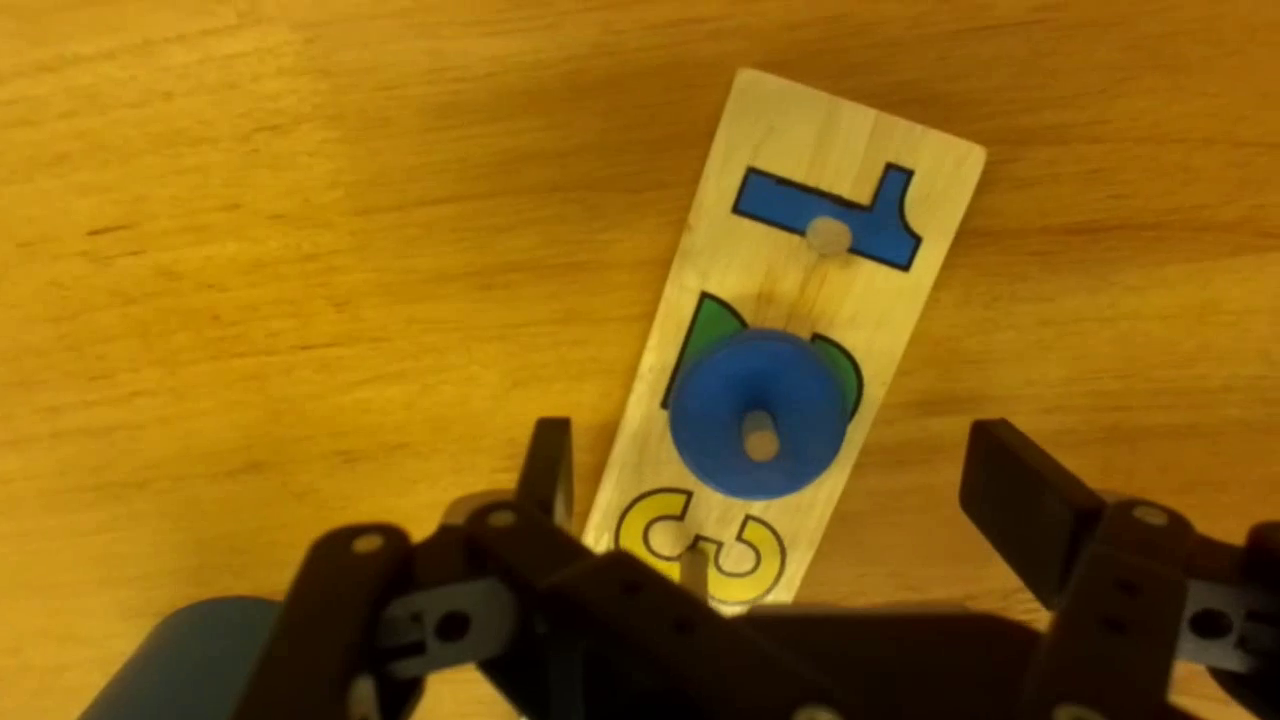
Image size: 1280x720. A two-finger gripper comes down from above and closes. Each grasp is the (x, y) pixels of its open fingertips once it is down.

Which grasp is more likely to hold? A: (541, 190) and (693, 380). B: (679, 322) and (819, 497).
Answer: B

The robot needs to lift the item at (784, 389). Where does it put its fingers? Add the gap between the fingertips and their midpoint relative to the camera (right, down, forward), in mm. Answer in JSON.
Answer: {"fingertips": [[625, 428], [890, 387]], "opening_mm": 63, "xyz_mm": [27, 11, 174]}

